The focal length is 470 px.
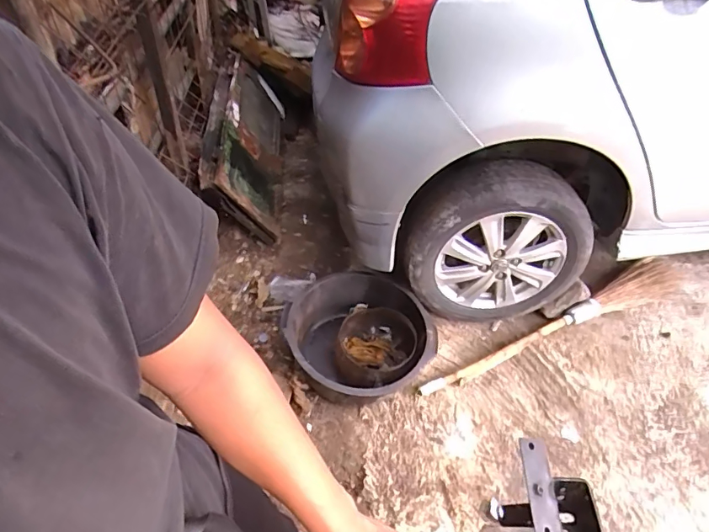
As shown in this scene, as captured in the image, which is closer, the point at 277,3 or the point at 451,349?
the point at 451,349

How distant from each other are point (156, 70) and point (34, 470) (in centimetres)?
151.9

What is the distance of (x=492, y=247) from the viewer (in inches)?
54.73

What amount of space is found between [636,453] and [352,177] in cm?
110.1

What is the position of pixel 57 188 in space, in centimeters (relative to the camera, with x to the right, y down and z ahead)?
(-14.2, -3.7, 22.7)

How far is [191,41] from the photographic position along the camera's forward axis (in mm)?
1855

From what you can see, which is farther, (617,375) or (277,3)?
(277,3)

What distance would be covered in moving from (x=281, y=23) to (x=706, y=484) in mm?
2623

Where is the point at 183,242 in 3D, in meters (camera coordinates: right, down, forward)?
(-0.126, -0.017, 0.349)

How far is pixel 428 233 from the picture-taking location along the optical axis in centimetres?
135.1

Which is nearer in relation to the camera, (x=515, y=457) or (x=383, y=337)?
(x=515, y=457)

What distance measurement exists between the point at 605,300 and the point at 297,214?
116.3 centimetres

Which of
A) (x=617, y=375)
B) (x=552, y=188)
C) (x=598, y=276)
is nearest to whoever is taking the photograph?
(x=552, y=188)

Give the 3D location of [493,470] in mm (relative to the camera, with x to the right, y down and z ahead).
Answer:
(388, 571, 1322)

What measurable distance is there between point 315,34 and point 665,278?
1.98 meters

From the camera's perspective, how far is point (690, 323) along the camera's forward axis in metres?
1.58

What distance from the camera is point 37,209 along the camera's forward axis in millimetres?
218

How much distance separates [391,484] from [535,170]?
94.0 centimetres

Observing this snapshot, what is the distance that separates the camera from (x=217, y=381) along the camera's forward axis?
401mm

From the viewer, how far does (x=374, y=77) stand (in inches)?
45.77

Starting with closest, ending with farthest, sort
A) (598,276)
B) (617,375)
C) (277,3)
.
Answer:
(617,375), (598,276), (277,3)

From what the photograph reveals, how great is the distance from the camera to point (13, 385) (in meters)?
0.20

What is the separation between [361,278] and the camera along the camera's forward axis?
153.5 cm
